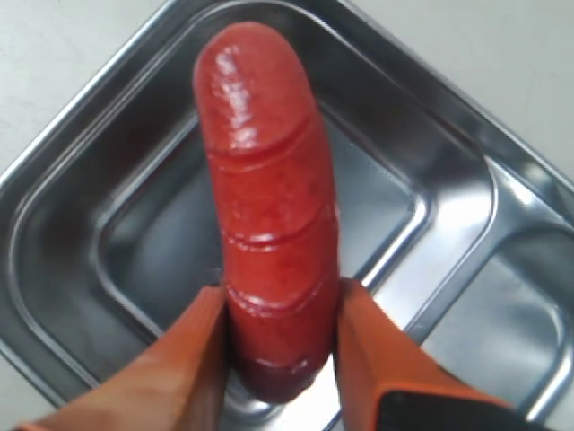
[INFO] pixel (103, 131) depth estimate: 6.7 inches
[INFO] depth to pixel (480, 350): 7.7 inches
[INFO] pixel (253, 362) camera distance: 3.1 inches
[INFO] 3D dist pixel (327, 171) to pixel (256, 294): 1.2 inches
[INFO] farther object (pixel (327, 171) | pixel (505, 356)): pixel (505, 356)
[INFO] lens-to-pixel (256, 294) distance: 3.7 inches
